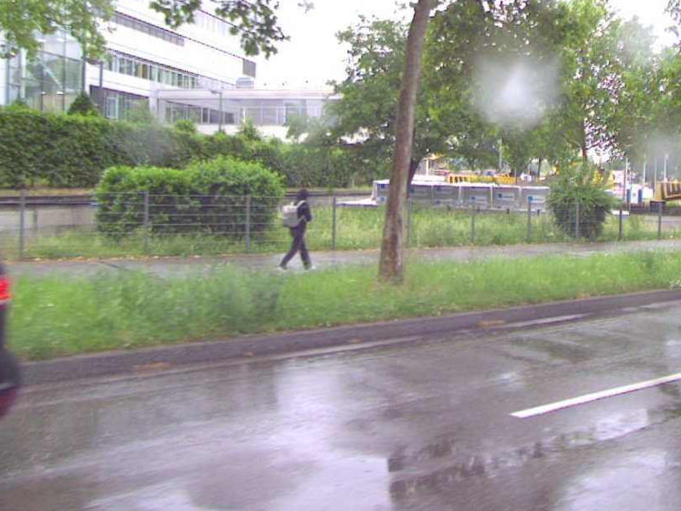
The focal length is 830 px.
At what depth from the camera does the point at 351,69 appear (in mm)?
34181

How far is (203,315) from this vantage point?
820 centimetres

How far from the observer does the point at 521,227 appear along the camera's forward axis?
25634 millimetres

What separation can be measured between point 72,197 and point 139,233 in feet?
11.2

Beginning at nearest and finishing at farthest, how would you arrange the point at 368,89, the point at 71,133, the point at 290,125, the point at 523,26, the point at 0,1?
the point at 523,26 → the point at 71,133 → the point at 0,1 → the point at 368,89 → the point at 290,125

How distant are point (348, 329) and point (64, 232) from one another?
1201cm

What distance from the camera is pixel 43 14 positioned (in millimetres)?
30861

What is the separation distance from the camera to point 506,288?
444 inches

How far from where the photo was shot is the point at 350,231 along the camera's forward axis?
22171mm

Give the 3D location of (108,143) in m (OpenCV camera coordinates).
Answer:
(-6.45, -3.01, 23.25)

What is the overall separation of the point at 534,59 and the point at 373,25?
16505 millimetres

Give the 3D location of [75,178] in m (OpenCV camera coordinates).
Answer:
(-7.17, -2.02, 22.71)

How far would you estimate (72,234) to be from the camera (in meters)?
18.4

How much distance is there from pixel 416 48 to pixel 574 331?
717 centimetres

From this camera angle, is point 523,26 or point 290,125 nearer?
point 523,26

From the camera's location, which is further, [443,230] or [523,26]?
[443,230]

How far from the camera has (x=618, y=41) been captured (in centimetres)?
4523

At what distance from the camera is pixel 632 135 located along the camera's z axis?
1959 inches

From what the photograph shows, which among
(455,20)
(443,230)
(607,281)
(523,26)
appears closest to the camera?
(607,281)

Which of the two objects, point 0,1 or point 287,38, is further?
point 0,1

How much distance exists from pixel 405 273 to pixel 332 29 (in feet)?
75.8

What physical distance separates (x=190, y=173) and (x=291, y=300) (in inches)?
422

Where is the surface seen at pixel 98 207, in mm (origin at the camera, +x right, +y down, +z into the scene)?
(-5533, -1076, 19242)
